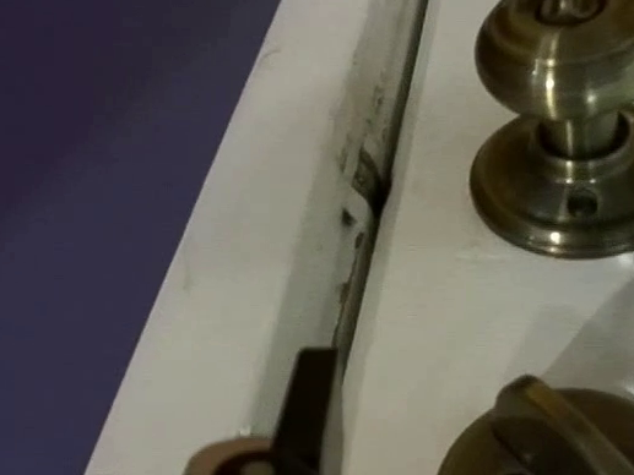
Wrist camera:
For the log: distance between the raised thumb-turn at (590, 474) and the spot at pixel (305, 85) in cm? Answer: 17.3 centimeters
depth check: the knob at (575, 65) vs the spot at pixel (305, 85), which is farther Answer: The spot at pixel (305, 85)
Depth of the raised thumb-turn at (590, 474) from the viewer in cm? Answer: 17.4 centimeters
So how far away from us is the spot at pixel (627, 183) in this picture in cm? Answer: 25.0 centimeters
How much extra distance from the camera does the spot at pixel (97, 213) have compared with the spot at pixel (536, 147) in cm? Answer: 6.0 centimeters
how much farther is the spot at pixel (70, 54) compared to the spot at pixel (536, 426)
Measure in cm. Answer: 21.2 centimeters
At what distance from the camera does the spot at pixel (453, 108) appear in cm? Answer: 30.9 centimeters
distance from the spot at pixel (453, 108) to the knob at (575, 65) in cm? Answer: 8.7 centimeters
